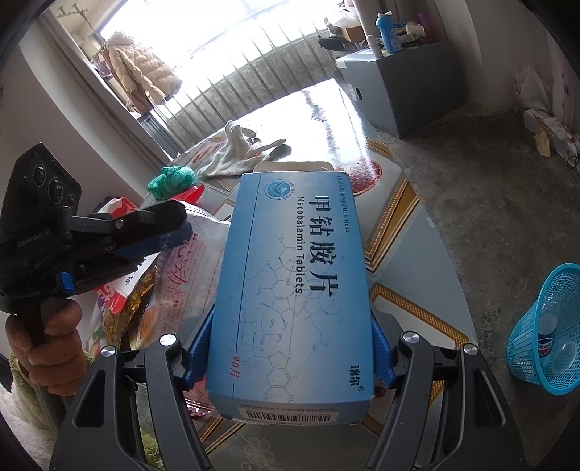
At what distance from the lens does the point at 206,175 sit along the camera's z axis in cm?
35.0

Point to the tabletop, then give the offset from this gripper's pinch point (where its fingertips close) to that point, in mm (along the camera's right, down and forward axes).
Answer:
(392, 261), offset (62, -24, -5)

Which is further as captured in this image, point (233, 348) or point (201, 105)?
point (201, 105)

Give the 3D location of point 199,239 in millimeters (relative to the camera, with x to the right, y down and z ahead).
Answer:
(-62, 0, 148)

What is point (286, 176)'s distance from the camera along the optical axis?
13.3 centimetres

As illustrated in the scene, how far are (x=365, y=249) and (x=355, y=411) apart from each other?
98 mm

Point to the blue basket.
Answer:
(525, 362)

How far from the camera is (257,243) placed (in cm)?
10.7

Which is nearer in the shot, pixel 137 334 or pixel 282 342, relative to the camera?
pixel 282 342

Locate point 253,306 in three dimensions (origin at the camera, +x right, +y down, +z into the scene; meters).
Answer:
(-0.015, 0.028, 0.091)

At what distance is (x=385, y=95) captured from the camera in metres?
0.735

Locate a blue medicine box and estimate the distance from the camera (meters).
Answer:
(297,253), 0.103 meters

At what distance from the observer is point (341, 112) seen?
0.881 ft

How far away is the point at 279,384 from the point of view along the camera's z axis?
0.073 metres

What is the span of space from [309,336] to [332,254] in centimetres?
3.9

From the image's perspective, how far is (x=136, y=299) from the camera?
0.213 metres

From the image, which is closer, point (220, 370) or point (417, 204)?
point (220, 370)

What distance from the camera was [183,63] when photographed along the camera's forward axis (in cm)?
155.6

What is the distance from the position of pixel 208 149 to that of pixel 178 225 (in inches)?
16.76

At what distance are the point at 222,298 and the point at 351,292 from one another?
0.057 meters
